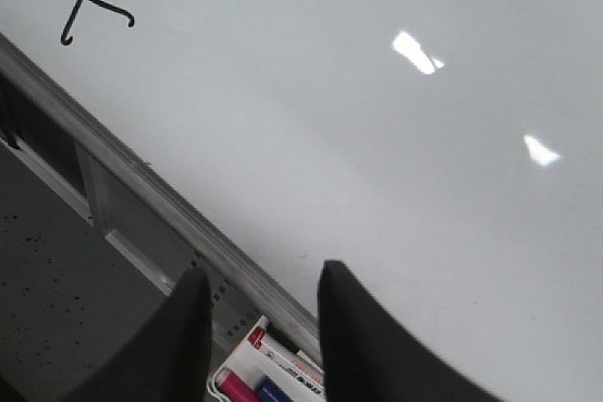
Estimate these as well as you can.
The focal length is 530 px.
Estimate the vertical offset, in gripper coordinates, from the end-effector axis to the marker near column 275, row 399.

It's 255 mm down in the gripper's frame.

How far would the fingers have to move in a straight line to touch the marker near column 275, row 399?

344 mm away.

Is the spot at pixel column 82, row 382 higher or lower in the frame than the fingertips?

The spot at pixel column 82, row 382 is lower in the frame.

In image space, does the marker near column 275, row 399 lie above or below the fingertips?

The marker near column 275, row 399 appears below the fingertips in the photo.

